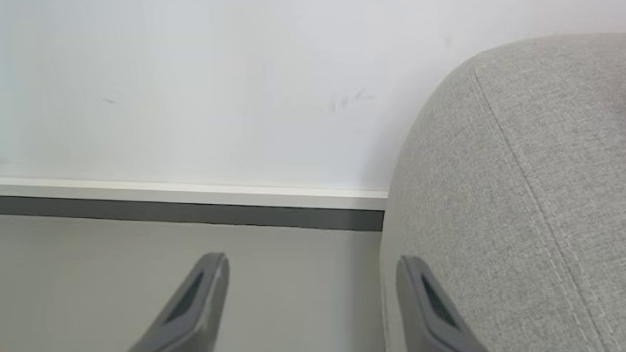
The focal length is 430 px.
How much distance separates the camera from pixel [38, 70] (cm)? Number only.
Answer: 53.0
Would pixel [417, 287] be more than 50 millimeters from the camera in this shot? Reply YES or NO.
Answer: YES
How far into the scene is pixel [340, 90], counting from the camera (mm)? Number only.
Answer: 526
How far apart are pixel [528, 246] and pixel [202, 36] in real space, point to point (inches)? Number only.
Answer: 16.6
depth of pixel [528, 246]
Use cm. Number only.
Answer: 18.7
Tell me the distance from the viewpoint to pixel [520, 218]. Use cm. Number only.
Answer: 20.1
